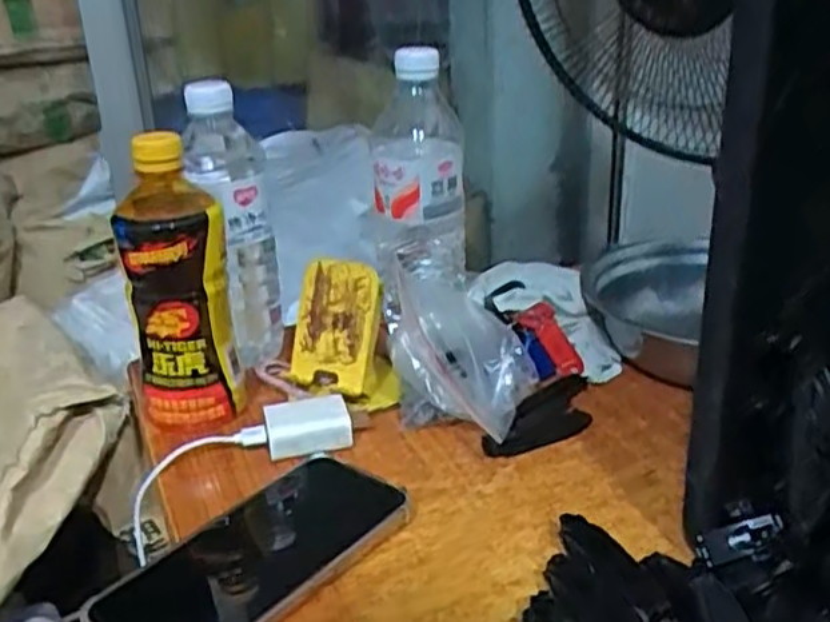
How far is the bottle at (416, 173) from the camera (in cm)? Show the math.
Endpoints: (413, 46), (420, 237)
Actual size ≈ 14.4 cm
Apparent size = √((420 − 413)² + (237 − 46)²) = 191 px
Focal length ≈ 840 px
Depth = focal length × actual size ÷ apparent size = 840 × 14.4 ÷ 191 = 63.3 cm
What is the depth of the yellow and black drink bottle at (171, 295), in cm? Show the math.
Endpoints: (157, 130), (191, 426)
Actual size ≈ 19.7 cm
Apparent size = √((191 − 157)² + (426 − 130)²) = 298 px
Depth = focal length × actual size ÷ apparent size = 840 × 19.7 ÷ 298 = 55.5 cm
